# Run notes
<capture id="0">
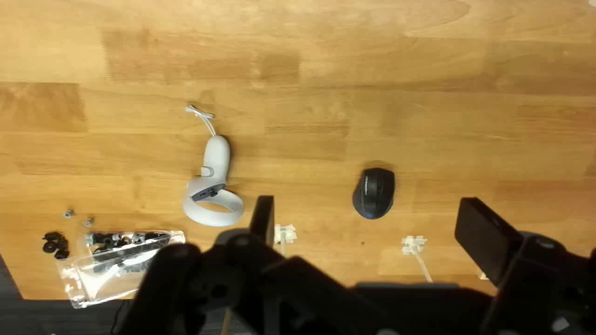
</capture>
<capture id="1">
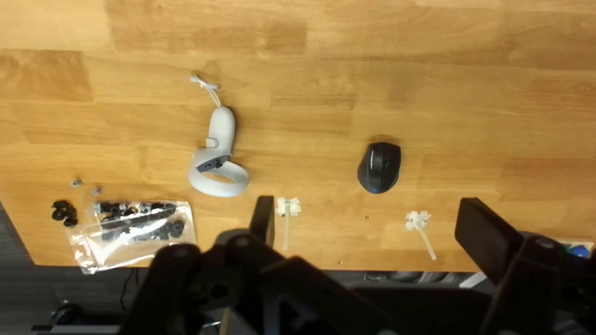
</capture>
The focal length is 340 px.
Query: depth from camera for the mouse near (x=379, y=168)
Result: The mouse near (x=379, y=168) is at a depth of 566 millimeters.
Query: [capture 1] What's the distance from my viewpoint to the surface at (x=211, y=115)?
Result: The z-distance from the camera to the surface at (x=211, y=115) is 533 millimeters.
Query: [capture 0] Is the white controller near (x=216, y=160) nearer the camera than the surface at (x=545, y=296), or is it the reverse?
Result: When the white controller near (x=216, y=160) and the surface at (x=545, y=296) are compared by distance to the camera, the closer is the surface at (x=545, y=296).
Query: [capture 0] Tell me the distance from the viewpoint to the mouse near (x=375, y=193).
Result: The camera is separated from the mouse near (x=375, y=193) by 569 millimeters.
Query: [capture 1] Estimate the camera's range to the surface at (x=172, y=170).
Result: The surface at (x=172, y=170) has a depth from the camera of 604 millimeters.
